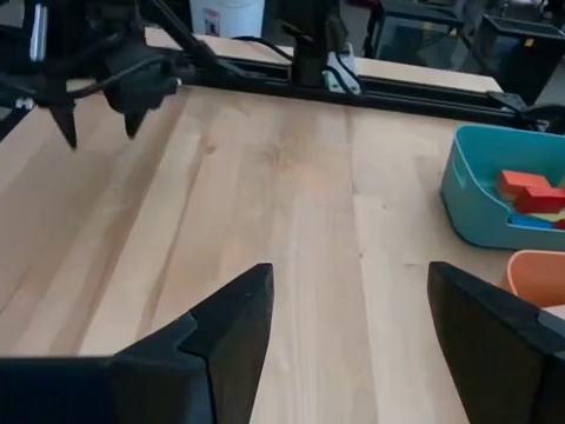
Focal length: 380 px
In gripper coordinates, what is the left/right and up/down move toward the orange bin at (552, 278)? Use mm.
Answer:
It's 208 mm to the right and 121 mm down.
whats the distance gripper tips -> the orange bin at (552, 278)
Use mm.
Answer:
I estimate 317 mm.
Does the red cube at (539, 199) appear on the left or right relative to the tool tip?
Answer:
Pretty sure it's right.
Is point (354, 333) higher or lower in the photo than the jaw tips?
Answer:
Point (354, 333) is lower in the photo.
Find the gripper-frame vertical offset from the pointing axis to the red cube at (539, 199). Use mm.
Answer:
The TCP, moving up or down in gripper coordinates to center on the red cube at (539, 199), needs to go 85 mm down.
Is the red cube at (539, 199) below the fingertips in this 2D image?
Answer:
No.
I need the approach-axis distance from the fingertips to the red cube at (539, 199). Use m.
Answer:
That'd be 0.328 m.
